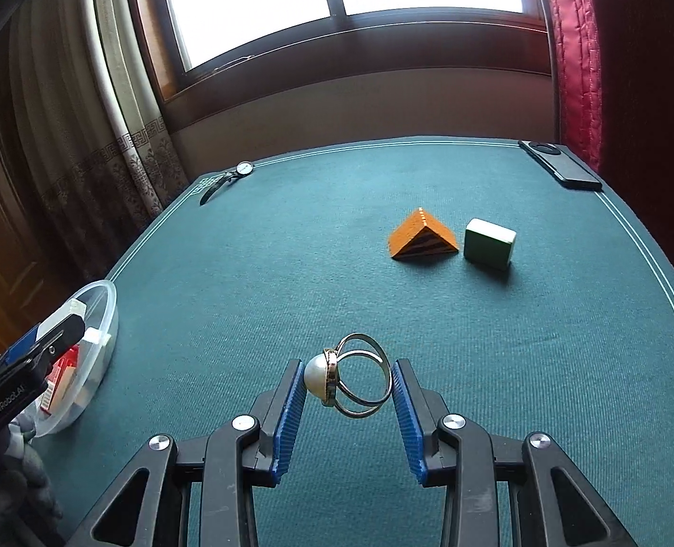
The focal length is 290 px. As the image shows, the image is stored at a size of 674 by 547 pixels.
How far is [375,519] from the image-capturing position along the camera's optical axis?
108 mm

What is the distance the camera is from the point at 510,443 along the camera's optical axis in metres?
0.063

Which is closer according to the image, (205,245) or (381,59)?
(205,245)

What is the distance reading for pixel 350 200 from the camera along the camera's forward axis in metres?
0.337

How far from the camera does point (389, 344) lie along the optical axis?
0.187m

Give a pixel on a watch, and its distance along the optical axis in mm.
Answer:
(227, 178), 482 mm

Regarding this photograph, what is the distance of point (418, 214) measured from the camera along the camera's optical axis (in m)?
0.238

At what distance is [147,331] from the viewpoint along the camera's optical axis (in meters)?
0.255

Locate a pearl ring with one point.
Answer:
[344,374]

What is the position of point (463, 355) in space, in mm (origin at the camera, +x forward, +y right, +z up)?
(167, 80, -51)

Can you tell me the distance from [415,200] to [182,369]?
0.935ft

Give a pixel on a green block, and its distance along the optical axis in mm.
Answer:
[489,241], 202 mm

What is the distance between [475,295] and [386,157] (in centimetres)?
29.3

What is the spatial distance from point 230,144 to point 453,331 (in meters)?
0.793

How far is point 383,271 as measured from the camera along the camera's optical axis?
0.238 meters

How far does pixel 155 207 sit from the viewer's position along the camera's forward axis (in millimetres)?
765

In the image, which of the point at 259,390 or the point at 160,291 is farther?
the point at 160,291

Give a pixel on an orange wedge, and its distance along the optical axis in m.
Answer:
(420,236), 0.228 m

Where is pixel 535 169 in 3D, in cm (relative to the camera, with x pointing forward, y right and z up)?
(32.8, 28.0, 15.4)

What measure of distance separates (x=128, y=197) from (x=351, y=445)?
0.963m

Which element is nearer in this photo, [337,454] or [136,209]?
[337,454]

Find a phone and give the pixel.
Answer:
[558,163]
